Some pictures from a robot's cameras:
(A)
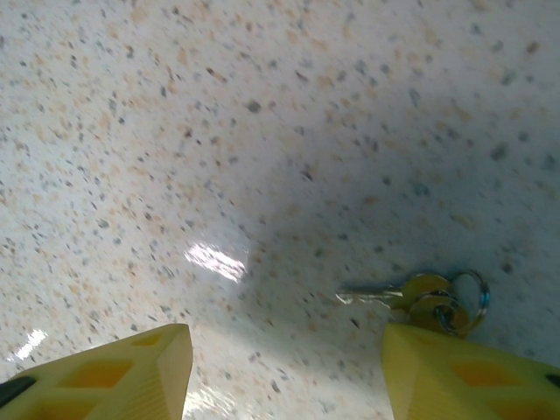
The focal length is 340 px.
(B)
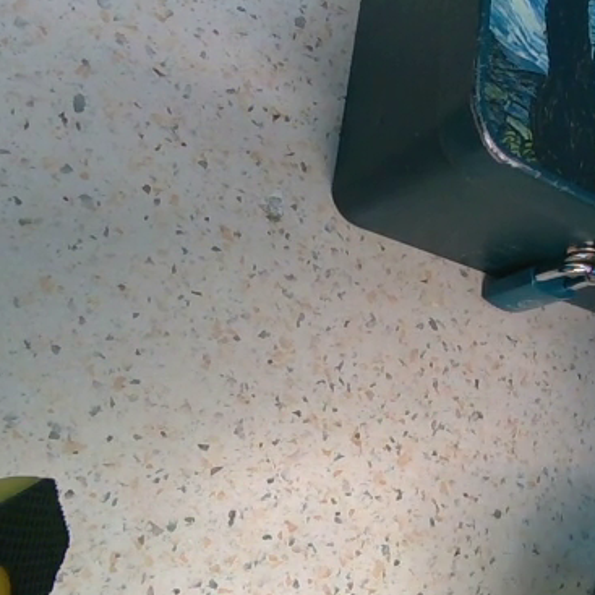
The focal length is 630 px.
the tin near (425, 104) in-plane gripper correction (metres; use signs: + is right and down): (+0.02, -0.04)
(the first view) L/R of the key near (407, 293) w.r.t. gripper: right
